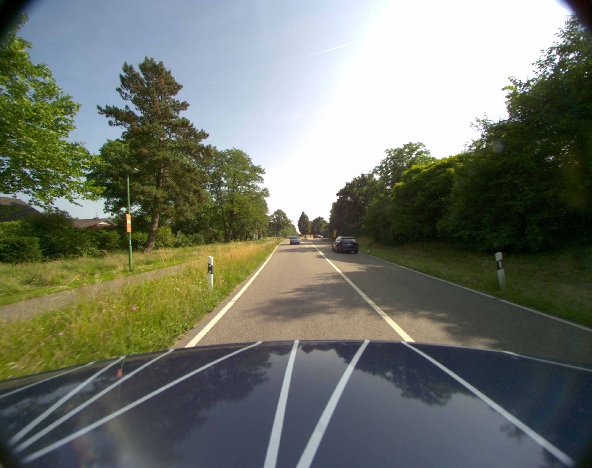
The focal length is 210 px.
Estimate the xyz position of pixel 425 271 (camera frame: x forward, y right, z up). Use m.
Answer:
(8.85, 5.46, -1.50)

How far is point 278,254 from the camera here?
19.1 metres

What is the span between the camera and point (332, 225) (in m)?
61.0

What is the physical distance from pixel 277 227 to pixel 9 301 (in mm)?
61392

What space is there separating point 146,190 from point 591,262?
22.0m

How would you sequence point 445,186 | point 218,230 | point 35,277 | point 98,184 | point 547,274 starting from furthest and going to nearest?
point 218,230
point 98,184
point 445,186
point 35,277
point 547,274

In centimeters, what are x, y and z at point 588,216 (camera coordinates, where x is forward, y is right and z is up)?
(765, 1071, 72)

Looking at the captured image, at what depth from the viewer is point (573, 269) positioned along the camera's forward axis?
22.9 feet

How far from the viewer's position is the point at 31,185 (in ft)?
29.9

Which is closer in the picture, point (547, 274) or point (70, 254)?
point (547, 274)

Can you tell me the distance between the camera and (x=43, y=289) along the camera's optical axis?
7.39 m

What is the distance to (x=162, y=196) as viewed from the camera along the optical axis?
51.0ft

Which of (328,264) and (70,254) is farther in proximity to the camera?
(70,254)

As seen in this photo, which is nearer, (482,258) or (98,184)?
(482,258)

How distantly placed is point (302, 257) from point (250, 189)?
31.1 m

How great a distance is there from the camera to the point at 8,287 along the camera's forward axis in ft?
21.9

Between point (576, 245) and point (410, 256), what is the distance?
8.10 m

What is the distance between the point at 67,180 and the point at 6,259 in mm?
9173

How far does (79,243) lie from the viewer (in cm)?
1416

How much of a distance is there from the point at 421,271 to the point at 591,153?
675 cm

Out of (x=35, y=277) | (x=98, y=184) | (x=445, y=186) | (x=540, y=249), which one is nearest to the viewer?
(x=540, y=249)

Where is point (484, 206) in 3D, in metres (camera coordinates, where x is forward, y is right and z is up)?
(9.94, 8.95, 1.41)

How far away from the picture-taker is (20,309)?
17.9 ft
